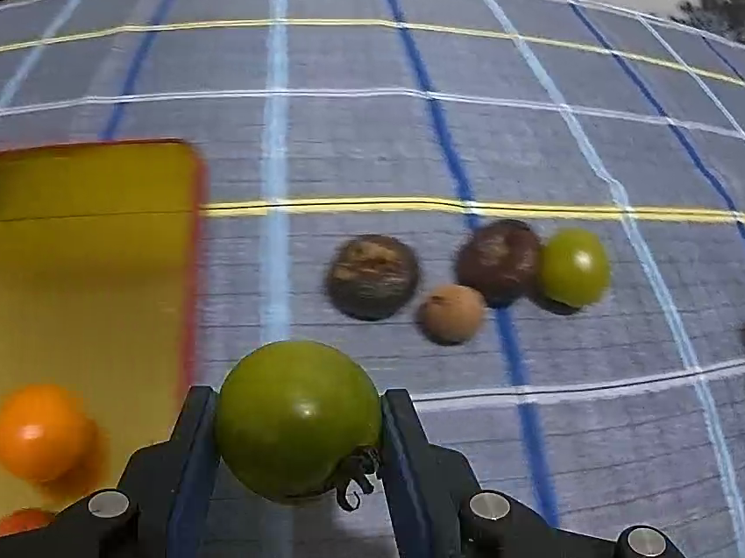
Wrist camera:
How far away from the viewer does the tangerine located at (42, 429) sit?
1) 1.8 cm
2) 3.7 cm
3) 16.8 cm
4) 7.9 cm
3) 16.8 cm

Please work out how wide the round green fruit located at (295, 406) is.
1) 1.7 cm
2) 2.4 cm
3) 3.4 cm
3) 3.4 cm

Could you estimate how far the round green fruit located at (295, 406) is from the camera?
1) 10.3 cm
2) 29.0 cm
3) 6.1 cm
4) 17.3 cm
1) 10.3 cm

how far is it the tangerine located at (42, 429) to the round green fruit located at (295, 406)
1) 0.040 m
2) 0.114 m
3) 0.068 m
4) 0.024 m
2) 0.114 m

